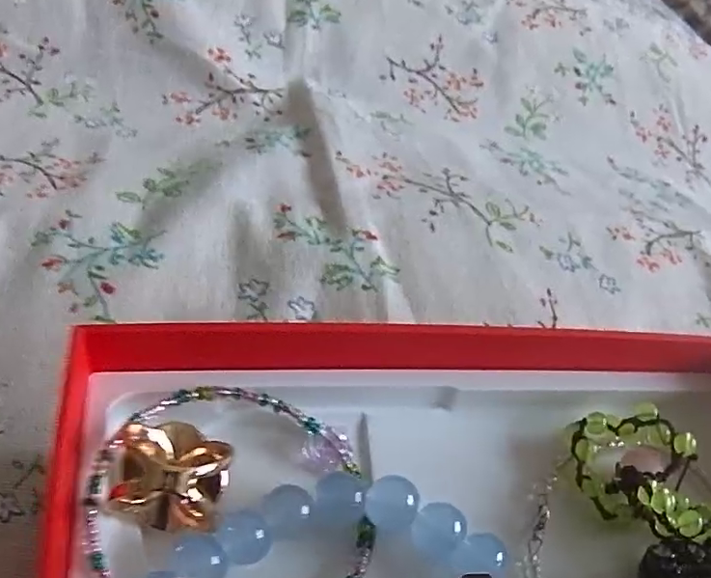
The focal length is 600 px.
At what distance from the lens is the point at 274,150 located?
29.6 cm

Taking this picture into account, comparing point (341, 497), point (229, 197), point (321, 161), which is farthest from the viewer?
point (321, 161)

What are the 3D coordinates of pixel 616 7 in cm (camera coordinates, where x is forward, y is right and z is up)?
(44.5, 17.9, 20.1)

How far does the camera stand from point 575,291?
0.260 metres

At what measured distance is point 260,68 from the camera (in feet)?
1.156

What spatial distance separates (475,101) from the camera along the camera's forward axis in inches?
14.99

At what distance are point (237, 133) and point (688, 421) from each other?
22.6 centimetres

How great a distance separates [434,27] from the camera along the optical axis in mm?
382

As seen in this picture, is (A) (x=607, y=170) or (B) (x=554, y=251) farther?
(A) (x=607, y=170)

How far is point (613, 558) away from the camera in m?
0.147

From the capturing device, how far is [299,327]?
0.507 ft

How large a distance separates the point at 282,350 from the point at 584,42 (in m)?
0.340

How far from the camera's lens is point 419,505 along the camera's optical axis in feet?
0.497

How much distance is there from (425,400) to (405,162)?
0.164 m

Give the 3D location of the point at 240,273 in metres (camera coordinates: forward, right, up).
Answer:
(0.234, -0.038, 0.005)

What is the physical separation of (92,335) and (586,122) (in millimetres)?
332

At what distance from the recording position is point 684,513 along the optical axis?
0.456 feet

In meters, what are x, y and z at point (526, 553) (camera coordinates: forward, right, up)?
(0.146, 0.038, -0.057)

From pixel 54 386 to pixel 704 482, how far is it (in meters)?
0.181

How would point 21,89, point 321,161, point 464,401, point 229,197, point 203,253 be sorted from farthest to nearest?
point 21,89
point 321,161
point 229,197
point 203,253
point 464,401

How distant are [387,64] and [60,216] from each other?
204 millimetres

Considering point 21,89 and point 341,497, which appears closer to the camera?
point 341,497

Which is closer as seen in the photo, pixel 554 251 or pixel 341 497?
pixel 341 497
